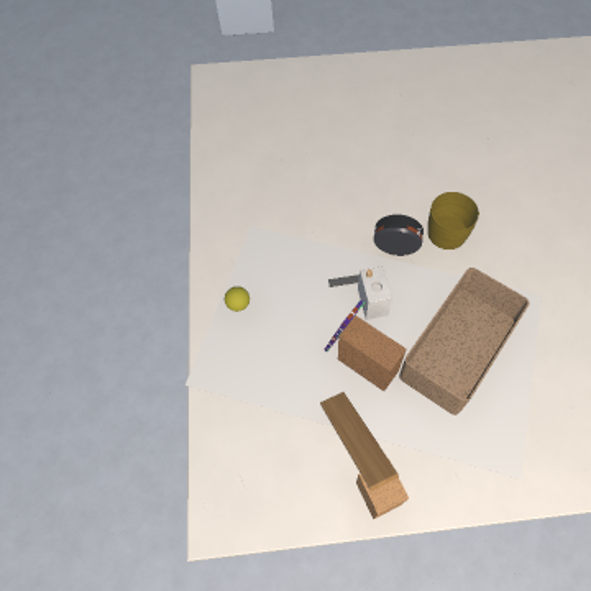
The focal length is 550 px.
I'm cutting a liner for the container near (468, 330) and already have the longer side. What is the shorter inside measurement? ~11 cm
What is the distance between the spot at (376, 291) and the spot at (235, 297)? ~23 cm
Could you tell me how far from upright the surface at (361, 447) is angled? ~59 degrees
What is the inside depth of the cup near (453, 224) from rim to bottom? ~6 cm
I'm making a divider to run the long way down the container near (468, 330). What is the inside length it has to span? ~20 cm
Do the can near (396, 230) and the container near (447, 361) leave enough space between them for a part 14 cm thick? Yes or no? No
